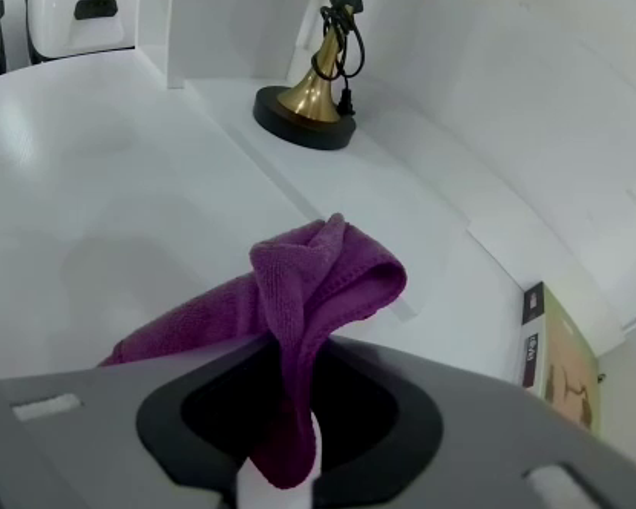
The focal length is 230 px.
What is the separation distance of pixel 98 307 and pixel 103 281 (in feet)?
0.054

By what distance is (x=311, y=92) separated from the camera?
0.219m

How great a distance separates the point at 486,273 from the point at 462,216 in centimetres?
7.7

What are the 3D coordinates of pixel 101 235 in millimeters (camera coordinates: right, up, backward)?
(-142, 8, -117)

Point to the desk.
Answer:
(72, 190)

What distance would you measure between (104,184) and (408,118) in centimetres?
34.9

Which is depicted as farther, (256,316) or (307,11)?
(307,11)

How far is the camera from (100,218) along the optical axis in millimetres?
122

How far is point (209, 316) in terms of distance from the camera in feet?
0.331

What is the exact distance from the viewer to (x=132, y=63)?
0.844ft

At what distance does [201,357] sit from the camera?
8.0 centimetres

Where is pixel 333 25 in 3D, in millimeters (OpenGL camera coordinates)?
(20, 226, -165)

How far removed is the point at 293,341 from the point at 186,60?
1.204 ft

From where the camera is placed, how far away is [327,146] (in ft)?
0.771

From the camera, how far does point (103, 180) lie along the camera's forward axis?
13.6 centimetres

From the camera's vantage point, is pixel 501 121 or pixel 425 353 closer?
pixel 425 353

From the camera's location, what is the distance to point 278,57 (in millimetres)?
311

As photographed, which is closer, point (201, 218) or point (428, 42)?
point (201, 218)

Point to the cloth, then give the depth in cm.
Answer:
(311, 288), 10.2 cm
